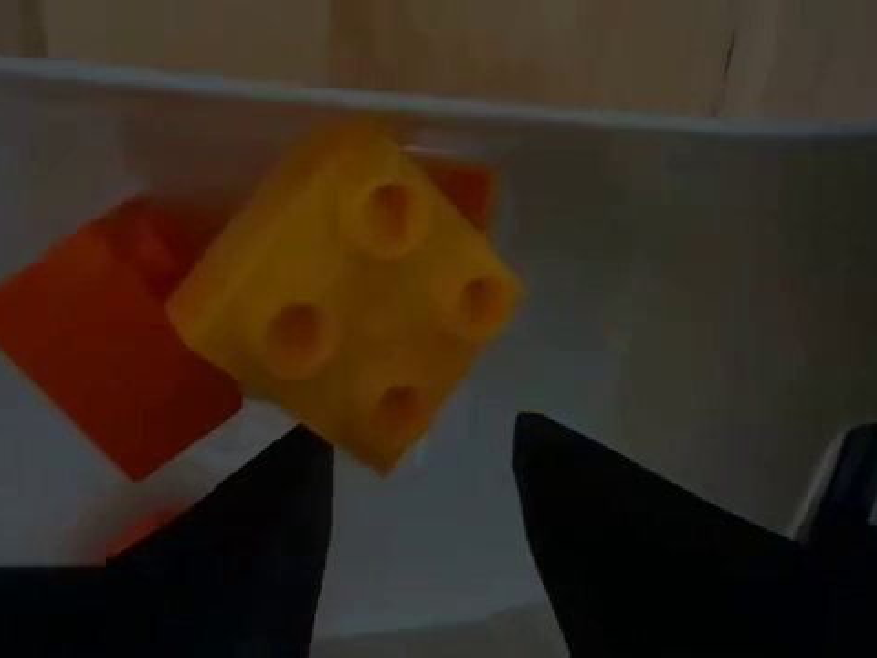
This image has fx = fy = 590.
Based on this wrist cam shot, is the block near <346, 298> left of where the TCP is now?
Yes
